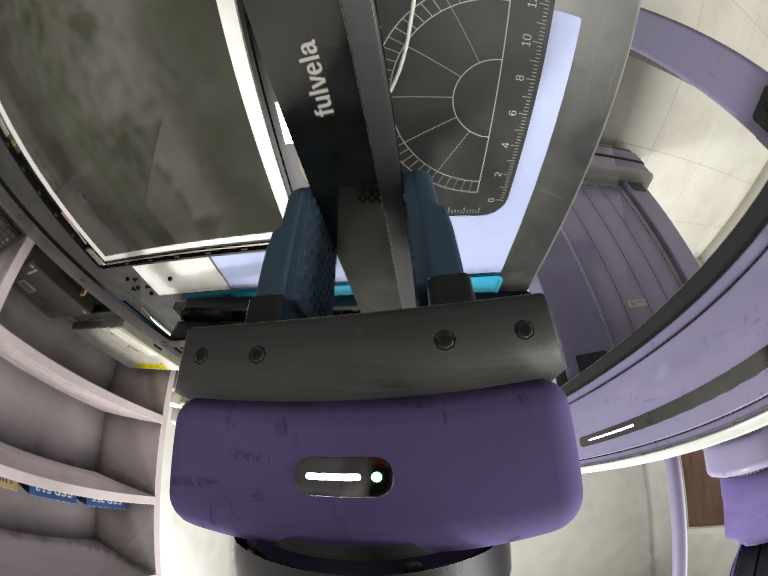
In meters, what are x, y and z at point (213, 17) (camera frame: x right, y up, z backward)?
(-0.068, 0.108, -0.076)

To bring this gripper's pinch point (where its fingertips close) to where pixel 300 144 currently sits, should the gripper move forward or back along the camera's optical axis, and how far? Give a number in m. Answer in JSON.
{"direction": "back", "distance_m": 0.035}

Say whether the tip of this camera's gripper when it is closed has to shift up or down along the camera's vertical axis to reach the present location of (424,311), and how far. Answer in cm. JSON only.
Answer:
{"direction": "down", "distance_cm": 3.7}

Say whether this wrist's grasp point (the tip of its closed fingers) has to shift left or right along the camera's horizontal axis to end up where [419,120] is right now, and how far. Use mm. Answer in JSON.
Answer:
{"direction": "right", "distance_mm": 25}

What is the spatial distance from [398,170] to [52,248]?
0.21 meters

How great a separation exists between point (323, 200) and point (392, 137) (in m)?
0.04

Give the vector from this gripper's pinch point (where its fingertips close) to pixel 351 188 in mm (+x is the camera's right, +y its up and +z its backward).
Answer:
(-4, 5, 18)

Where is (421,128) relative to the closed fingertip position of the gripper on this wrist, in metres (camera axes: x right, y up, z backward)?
(0.026, 0.048, -0.012)

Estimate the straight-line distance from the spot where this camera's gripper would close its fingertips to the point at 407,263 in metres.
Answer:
0.03

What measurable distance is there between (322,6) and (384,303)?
149 millimetres

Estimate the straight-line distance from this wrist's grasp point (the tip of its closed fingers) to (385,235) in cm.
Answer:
1.3

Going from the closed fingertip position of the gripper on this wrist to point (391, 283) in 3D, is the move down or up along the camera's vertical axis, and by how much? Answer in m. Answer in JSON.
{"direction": "down", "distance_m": 0.029}

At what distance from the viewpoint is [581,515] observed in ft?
5.72

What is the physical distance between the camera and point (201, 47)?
0.09 metres

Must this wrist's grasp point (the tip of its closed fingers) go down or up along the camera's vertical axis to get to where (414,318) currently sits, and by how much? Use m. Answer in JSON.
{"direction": "down", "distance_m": 0.038}

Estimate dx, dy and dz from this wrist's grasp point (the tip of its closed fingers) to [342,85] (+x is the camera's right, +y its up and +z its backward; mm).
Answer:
(-4, 27, 51)

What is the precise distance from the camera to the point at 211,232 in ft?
0.59

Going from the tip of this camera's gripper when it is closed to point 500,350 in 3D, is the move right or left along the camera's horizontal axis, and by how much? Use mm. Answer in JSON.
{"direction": "right", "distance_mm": 32}

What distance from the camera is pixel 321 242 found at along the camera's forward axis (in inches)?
4.60

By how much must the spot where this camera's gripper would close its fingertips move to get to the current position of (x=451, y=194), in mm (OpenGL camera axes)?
(48, 24, -49)
